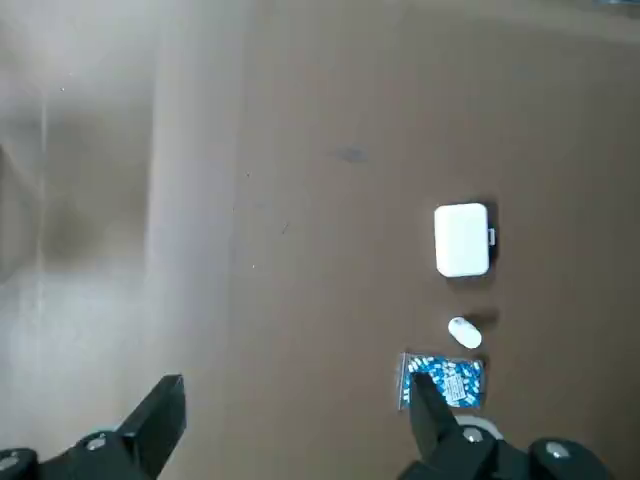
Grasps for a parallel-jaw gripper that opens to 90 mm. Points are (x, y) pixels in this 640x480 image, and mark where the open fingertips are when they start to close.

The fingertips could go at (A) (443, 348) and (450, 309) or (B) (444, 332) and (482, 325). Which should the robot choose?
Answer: B

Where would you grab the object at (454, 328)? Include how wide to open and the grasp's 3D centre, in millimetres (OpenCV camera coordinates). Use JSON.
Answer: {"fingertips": [[452, 343], [474, 319]], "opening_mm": 51, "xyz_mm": [221, 139, 598]}

